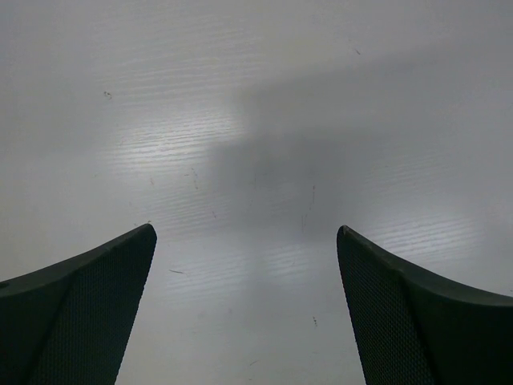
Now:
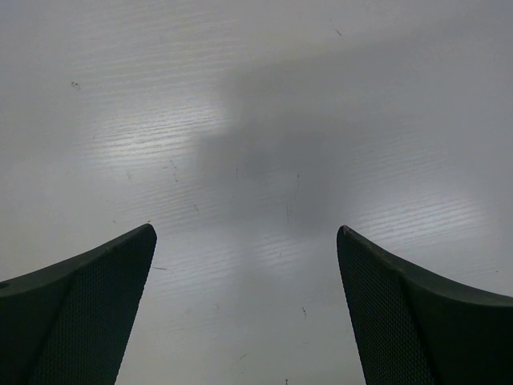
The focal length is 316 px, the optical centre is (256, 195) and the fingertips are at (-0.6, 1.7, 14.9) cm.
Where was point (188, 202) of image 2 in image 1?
[207, 208]
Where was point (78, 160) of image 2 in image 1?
[105, 164]
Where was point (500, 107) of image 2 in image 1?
out of view
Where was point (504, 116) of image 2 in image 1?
out of view
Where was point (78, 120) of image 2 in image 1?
[108, 127]
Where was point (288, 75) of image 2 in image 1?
[306, 91]
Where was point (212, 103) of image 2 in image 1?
[234, 115]
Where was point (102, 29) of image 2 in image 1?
[134, 43]
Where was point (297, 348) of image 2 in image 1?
[307, 357]
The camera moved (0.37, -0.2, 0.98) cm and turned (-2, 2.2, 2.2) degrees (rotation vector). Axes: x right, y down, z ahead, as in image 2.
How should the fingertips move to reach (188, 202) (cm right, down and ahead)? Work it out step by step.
In image 1: (207, 208)
Lens distortion: small
Without the rotation = (207, 208) rotated by (2, -2.2, -2.2) degrees = (195, 199)
Shift in x = 195 - 188 = 7 px, too small to triangulate
Depth by eye ~ 27.5 cm
Right of the camera = (x - centre x) * depth / focal length = (188 - 256) * 27.5 / 316 = -5.9 cm
Down from the camera = (y - centre y) * depth / focal length = (202 - 195) * 27.5 / 316 = 0.6 cm
From the fingertips = (right, down, depth) - fingertips = (-5.9, 0.6, 27.5) - (-0.6, 1.7, 14.9) = (-5.3, -1.1, 12.6) cm
Between the fingers? no
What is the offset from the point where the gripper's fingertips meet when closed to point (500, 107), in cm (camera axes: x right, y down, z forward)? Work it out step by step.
In image 1: out of view, so can't triangulate
Depth by eye ~ 27.1 cm
Right of the camera ~ 21.2 cm
Down from the camera ~ -7.6 cm
From the fingertips = (right, down, depth) - fingertips = (21.2, -7.6, 27.1) - (-0.6, 1.7, 14.9) = (21.8, -9.3, 12.2) cm
Between the fingers? no
